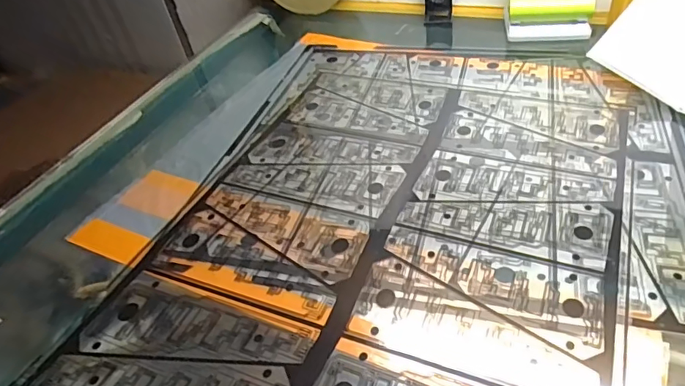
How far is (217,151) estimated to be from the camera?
0.48m

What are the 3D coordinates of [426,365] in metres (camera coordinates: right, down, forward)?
(0.051, 0.102, 0.284)

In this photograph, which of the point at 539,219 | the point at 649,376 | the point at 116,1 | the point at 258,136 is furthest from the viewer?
the point at 116,1

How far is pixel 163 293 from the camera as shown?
0.36 meters

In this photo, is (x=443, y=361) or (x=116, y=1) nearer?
(x=443, y=361)

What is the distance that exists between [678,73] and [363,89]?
1.048ft

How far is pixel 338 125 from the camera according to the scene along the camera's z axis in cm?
48.1

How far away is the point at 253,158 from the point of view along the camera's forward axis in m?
0.46

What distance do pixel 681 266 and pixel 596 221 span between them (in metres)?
0.06

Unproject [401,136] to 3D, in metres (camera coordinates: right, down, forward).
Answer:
(0.057, -0.055, 0.452)

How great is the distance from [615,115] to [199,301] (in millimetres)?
391

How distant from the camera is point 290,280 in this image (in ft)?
1.15

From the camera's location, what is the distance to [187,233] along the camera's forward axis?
405 millimetres

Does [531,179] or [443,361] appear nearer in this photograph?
[443,361]

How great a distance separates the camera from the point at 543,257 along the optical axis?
1.068 feet

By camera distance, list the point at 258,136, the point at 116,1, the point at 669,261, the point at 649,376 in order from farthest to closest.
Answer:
the point at 116,1 → the point at 258,136 → the point at 669,261 → the point at 649,376

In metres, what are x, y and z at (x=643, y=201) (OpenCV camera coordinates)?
(0.232, 0.007, 0.343)

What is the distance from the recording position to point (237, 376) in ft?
1.00

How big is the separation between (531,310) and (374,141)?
219 mm

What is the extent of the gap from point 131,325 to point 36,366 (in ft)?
0.20

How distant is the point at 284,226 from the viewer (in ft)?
1.28

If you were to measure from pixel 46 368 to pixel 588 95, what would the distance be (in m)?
0.50
